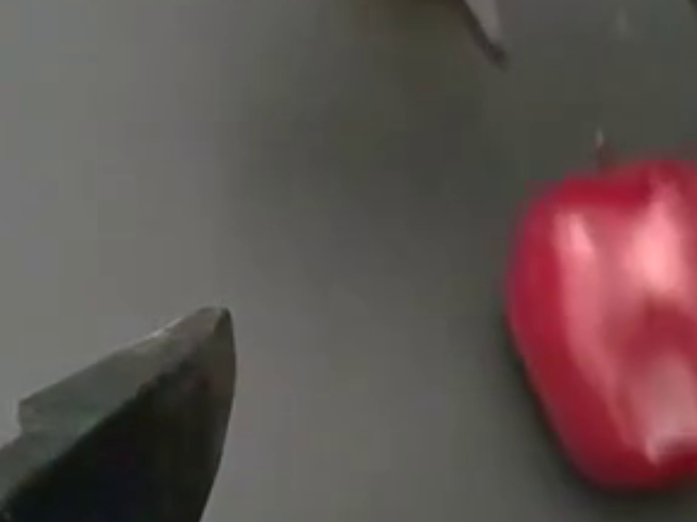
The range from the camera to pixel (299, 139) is 270 mm.
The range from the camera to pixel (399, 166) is 266 mm.
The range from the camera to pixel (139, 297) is 238 mm.
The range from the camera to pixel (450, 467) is 216 mm.
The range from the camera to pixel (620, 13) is 309 mm.
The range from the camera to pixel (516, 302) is 197 mm.
